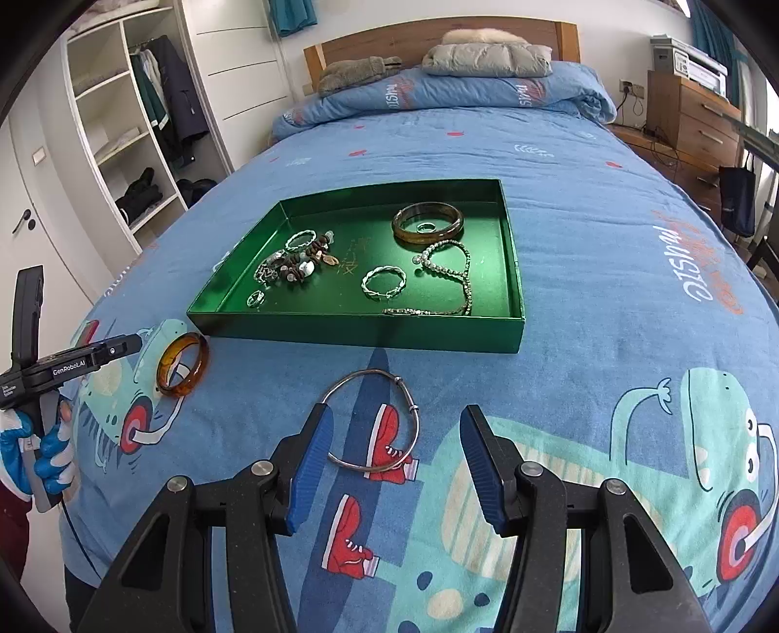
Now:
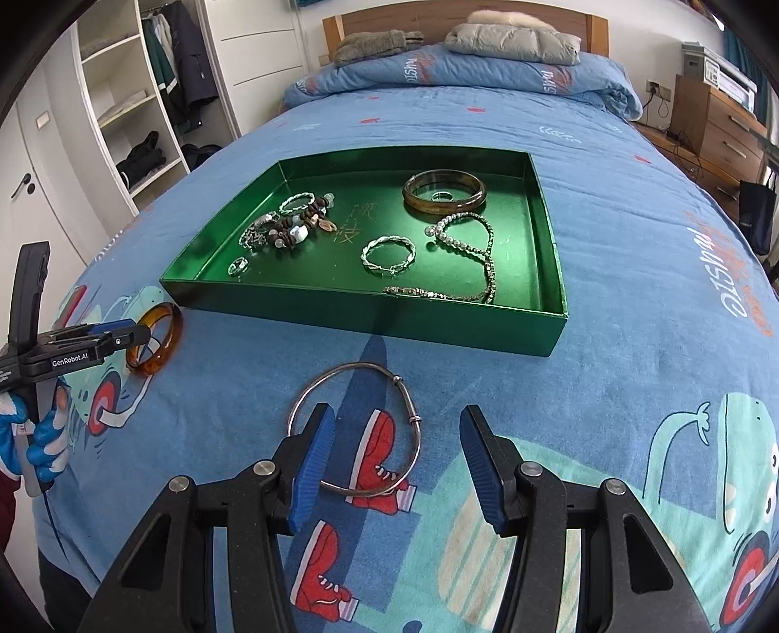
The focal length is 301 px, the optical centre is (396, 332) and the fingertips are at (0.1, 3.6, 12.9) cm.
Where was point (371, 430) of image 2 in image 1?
[380, 420]
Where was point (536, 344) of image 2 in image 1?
[506, 344]
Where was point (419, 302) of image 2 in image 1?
[411, 319]
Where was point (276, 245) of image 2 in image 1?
[288, 279]
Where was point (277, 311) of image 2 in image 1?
[293, 334]
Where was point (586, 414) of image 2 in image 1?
[551, 395]
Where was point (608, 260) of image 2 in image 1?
[572, 268]
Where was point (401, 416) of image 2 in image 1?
[403, 407]
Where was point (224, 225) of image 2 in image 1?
[237, 263]
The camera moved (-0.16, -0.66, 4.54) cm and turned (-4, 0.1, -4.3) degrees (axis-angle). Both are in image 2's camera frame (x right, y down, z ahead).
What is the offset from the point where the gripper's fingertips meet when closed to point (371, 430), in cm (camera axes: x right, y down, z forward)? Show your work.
Same point in image 1: (380, 420)
Lens distortion: small
With the camera's turn undone = (380, 420) rotated by (4, -0.1, 4.3) degrees = (374, 396)
Parallax in y = 396 − 430 = -34 px
Pixels from centre = 396 − 332 = 64 px
Depth = (focal length × move down − pixels from centre × move ahead) ÷ parallax = (301 × (-0.66) − 64 × 4.54) ÷ (-34) = (-198.66 − 290.56) ÷ (-34) = -489.22 ÷ (-34) = 14.4 cm
Right of the camera ≈ -1.2 cm
Down from the camera ≈ 4.9 cm
From the fingertips = (right, down, depth) − fingertips = (-1.2, 4.9, 14.4) − (0.1, 3.6, 12.9) = (-1.3, 1.3, 1.5) cm
Would closing now pinch that exact spot? maybe
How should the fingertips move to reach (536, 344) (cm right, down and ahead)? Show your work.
Same point in image 1: (506, 344)
Lens distortion: too large to triangulate
Depth by eye ≈ 14.4 cm
Right of the camera ≈ 7.2 cm
Down from the camera ≈ 0.6 cm
From the fingertips = (right, down, depth) − fingertips = (7.2, 0.6, 14.4) − (0.1, 3.6, 12.9) = (7.1, -3.0, 1.5) cm
Would closing now pinch that exact spot? no
